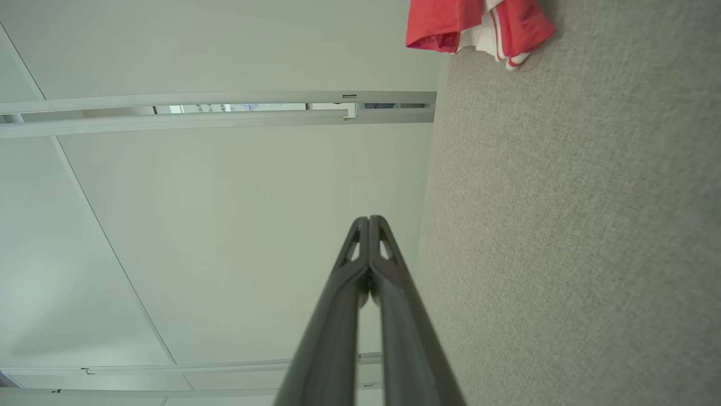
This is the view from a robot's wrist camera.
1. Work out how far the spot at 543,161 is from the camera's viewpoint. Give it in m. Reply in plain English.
As far as I can tell, the spot at 543,161 is 0.176 meters from the camera.
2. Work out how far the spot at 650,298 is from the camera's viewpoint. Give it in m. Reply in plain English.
As far as I can tell, the spot at 650,298 is 0.116 meters from the camera.
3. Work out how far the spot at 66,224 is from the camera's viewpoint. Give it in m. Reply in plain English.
As far as I can tell, the spot at 66,224 is 0.746 meters from the camera.
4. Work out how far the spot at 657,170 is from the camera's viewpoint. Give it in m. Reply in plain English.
As far as I can tell, the spot at 657,170 is 0.112 meters from the camera.
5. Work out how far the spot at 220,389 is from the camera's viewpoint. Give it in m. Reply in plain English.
As far as I can tell, the spot at 220,389 is 1.172 meters from the camera.
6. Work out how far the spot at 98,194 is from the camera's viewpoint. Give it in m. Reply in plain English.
As far as I can tell, the spot at 98,194 is 0.723 meters from the camera.
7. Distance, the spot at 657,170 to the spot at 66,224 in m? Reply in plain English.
The spot at 657,170 and the spot at 66,224 sit about 1.147 meters from each other.
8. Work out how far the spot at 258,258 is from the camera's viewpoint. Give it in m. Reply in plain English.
The image puts the spot at 258,258 at a depth of 0.873 meters.
